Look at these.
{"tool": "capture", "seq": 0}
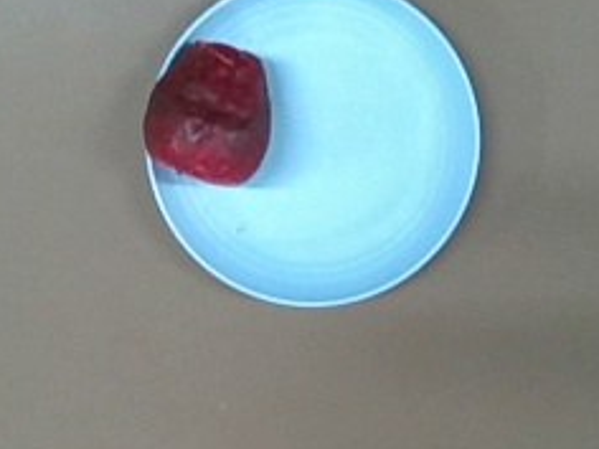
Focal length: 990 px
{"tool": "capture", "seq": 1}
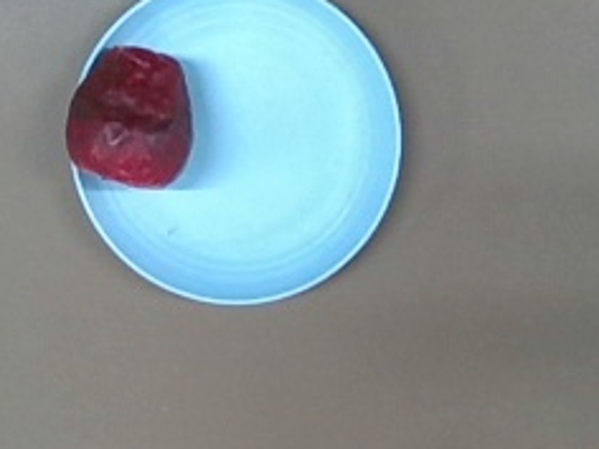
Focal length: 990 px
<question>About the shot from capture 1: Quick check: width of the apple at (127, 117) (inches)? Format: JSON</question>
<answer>{"estimate_in": 2.7}</answer>
